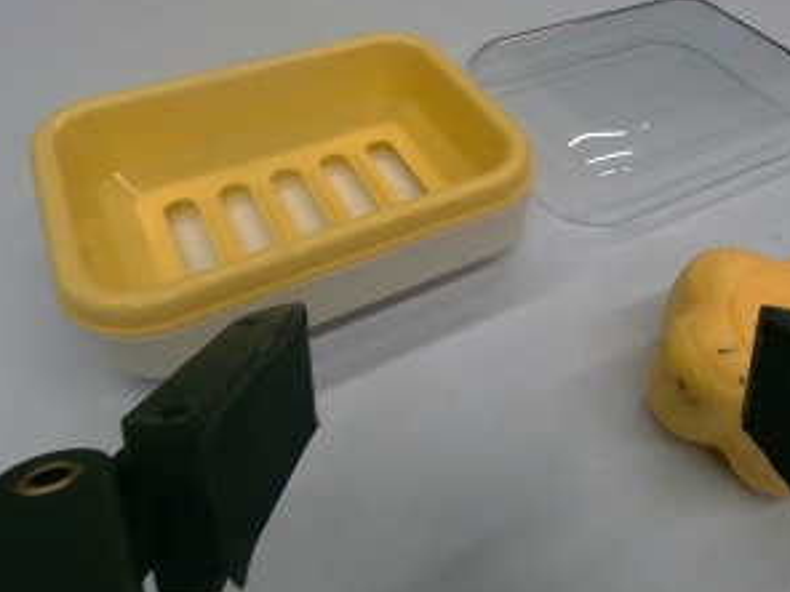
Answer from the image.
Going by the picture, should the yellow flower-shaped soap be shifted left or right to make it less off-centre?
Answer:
left
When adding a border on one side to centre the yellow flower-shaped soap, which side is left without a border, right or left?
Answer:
left
